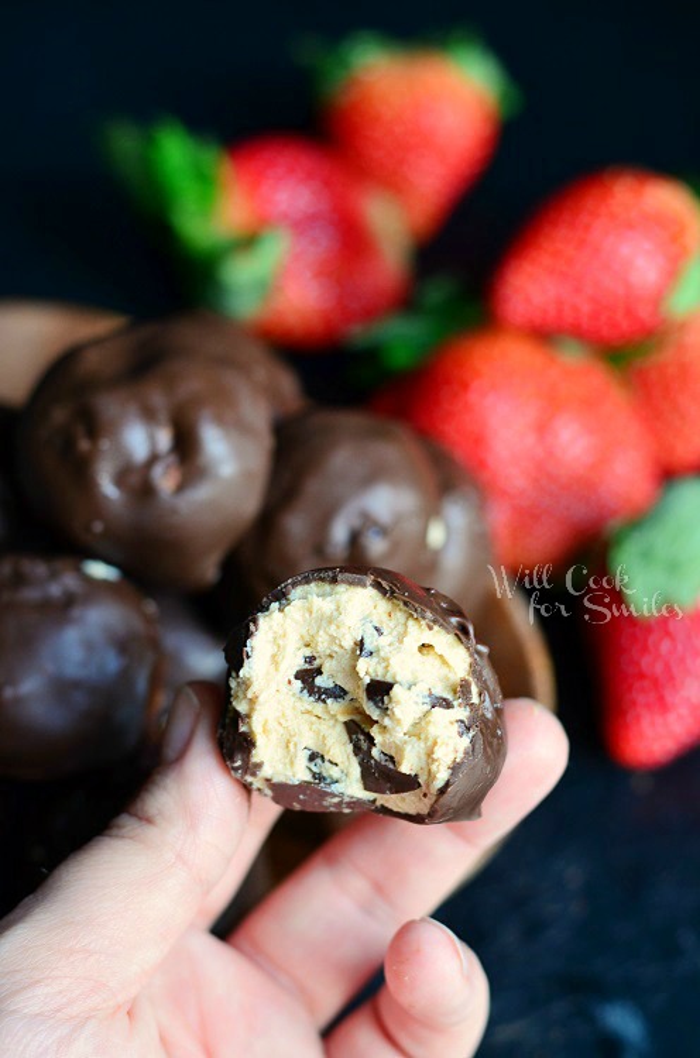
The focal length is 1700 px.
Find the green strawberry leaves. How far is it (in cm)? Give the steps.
Location: (384, 47)
Edges: (299, 52), (505, 72)
Size in the image = √((505 − 299)² + (72 − 52)²) = 207 px
Physical size ≈ 4.2 cm
Depth = focal length × physical size / size in the image = 1700 × 4.2 / 207 = 34.5 cm
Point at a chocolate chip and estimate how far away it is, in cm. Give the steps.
Location: (377, 765)
Edges: (346, 721), (401, 792)
Size in the image = √((401 − 346)² + (792 − 721)²) = 90 px
Physical size ≈ 1.0 cm
Depth = focal length × physical size / size in the image = 1700 × 1.0 / 90 = 18.9 cm
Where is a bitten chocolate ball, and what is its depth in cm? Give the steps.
Location: (364, 700)
Edges: (229, 649), (503, 754)
Size in the image = √((503 − 229)² + (754 − 649)²) = 293 px
Physical size ≈ 3.4 cm
Depth = focal length × physical size / size in the image = 1700 × 3.4 / 293 = 19.7 cm
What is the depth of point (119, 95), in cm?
36.8
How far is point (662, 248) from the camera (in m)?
0.305
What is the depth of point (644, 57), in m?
0.380
